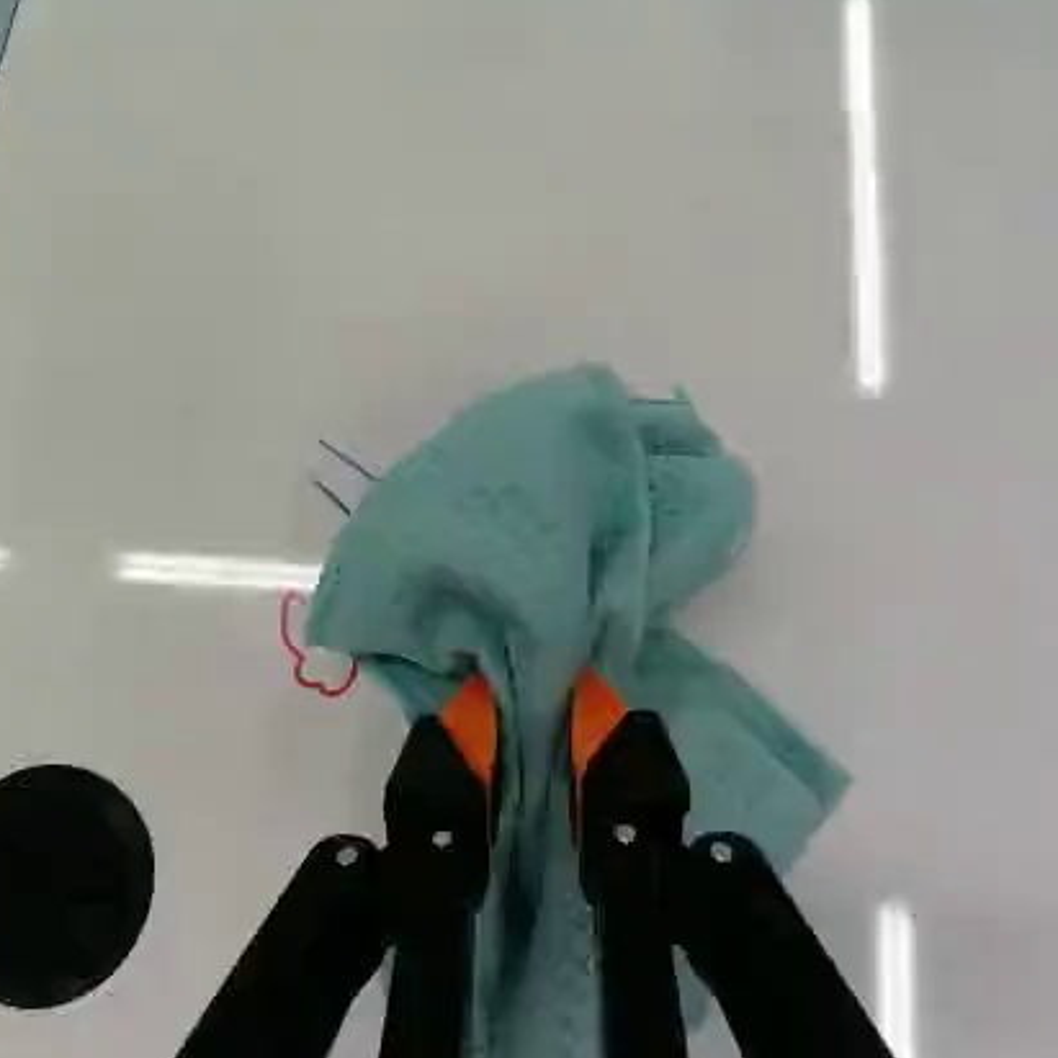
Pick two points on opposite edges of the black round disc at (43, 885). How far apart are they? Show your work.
Actual size ≈ 9.1 cm
Opposite edges: (43, 765), (43, 1007)
Size in the image = 1007 - 765 = 242 px
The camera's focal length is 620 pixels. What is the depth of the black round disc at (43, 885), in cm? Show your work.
Depth = focal length · actual size / size in the image = 620 · 9.1 / 242 = 23.3 cm
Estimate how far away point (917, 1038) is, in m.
0.223
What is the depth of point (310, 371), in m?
0.276
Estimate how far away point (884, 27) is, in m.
0.306
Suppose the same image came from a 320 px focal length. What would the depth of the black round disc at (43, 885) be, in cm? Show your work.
Depth = focal length · actual size / size in the image = 320 · 9.1 / 242 = 12.0 cm
